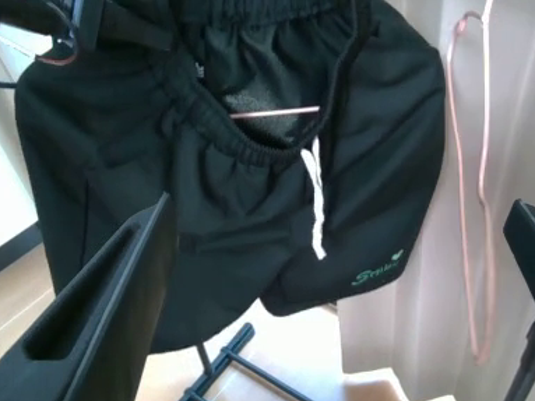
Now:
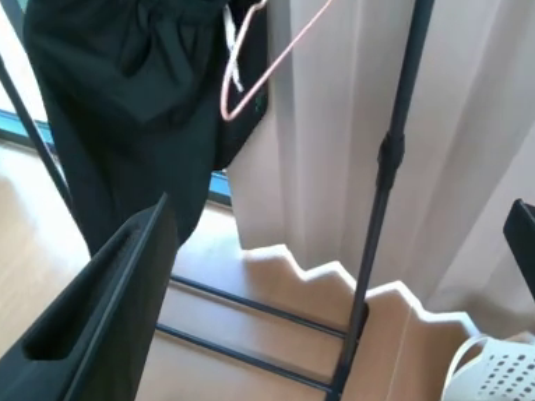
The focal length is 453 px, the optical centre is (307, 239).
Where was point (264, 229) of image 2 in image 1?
[371, 350]
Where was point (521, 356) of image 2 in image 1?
out of view
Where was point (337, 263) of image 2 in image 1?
[451, 399]
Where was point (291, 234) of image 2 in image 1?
[401, 359]
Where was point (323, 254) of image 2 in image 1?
[437, 388]
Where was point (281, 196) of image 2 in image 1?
[396, 318]
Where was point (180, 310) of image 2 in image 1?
out of view
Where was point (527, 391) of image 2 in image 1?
out of view
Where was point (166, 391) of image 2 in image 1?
out of view
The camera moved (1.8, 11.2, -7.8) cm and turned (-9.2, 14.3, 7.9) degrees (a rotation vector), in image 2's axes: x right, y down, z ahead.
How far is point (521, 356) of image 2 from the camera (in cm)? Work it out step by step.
Same point in image 1: out of view, so can't triangulate
Depth by eye: about 95.8 cm
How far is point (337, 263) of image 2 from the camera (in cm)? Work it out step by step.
Same point in image 1: (451, 399)
Lens distortion: small
Without the rotation = (451, 399) rotated by (9.2, -14.3, -7.9) degrees = (344, 303)
Shift in y = 303 - 263 = 40 px
Pixels from centre = 303 - 239 = 64 px
Depth = (focal length * move down - pixels from centre * move ahead) / shift = (453 * 11.2 - 64 * (-7.8)) / 40 = (5073.6 - (-499.2)) / 40 = 5572.8 / 40 = 139.3 cm
